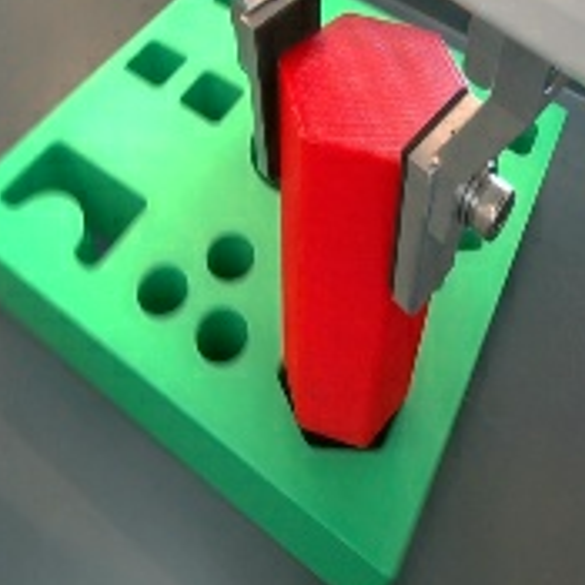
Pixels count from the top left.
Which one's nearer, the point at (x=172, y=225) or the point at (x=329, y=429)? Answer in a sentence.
It looks like the point at (x=329, y=429) is nearer.
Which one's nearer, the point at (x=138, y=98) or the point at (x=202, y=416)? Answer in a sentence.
It looks like the point at (x=202, y=416) is nearer.
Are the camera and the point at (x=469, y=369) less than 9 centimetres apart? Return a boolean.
False
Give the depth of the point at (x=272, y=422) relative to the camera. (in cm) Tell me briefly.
Around 19.6 centimetres.
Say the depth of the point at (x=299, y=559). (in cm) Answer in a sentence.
It's 21.8 centimetres away.
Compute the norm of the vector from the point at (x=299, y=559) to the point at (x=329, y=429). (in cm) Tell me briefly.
6.3 centimetres
